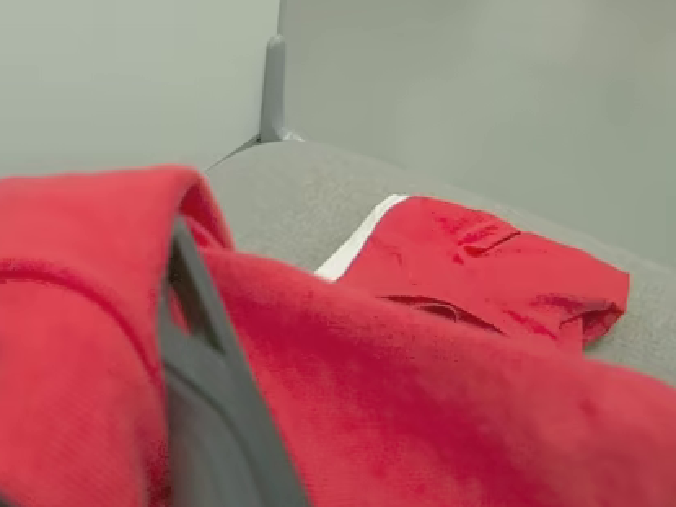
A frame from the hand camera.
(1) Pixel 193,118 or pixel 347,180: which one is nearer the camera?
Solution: Pixel 347,180
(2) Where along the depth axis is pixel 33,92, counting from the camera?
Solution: 30.8 inches
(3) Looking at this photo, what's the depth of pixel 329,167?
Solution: 31.4 inches
